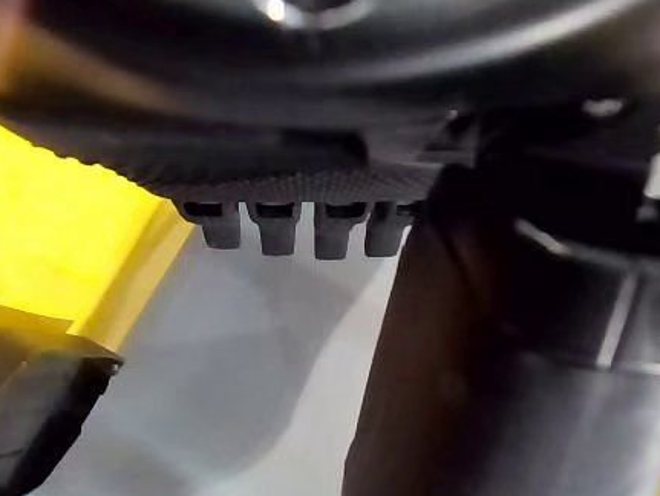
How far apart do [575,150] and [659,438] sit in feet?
0.104

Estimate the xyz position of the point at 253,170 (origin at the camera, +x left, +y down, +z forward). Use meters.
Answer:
(0.011, -0.011, 0.067)

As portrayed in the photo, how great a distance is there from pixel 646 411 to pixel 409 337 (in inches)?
0.98

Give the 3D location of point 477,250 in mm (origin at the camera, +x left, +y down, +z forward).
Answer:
(-16, 0, 51)

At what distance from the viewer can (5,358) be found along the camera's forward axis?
0.208m

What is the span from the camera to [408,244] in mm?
65

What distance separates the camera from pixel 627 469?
4.7cm

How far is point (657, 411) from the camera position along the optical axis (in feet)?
0.151

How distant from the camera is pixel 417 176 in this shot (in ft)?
0.224

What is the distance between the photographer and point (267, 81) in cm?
4.9

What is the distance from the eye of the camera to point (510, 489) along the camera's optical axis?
48mm

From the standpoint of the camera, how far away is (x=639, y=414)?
0.046 m

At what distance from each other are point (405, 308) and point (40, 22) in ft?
0.166

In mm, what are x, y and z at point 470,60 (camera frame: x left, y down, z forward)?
(-14, -18, 49)

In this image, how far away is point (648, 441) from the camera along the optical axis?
47mm

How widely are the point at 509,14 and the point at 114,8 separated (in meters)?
0.036

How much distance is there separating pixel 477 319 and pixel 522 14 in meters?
0.029
